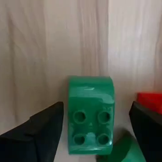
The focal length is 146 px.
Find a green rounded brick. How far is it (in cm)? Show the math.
Pixel: (91, 114)
Edge pixels: (67, 115), (113, 115)
Size in the image = 113 - 67 = 46 px
Real size ≈ 3.0 cm
Depth = focal length * real size / size in the image = 146 * 3.0 / 46 = 9.5 cm
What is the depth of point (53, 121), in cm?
7.9
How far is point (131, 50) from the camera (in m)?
0.112
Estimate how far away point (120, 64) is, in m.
0.113
